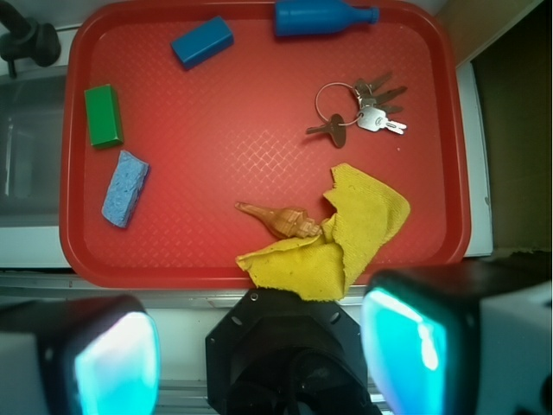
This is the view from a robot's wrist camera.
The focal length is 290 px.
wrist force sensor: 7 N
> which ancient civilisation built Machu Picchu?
The Inca built Machu Picchu.
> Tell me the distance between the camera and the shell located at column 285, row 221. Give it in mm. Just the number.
270
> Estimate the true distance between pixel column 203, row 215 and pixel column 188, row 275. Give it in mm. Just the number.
60
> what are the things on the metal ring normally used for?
They're keys, used for opening locks.
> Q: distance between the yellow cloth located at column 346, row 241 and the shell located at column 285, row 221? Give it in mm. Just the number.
59
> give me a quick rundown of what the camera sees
A red tray holds a blue bottle, a blue block, a green block, a blue sponge, a bunch of keys, a shell and a yellow cloth, with the open gripper at the bottom of the view.
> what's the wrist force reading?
7 N
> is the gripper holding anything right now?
No, nothing is held between its fingers.
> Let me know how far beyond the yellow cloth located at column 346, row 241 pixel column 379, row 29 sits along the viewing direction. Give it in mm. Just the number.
48
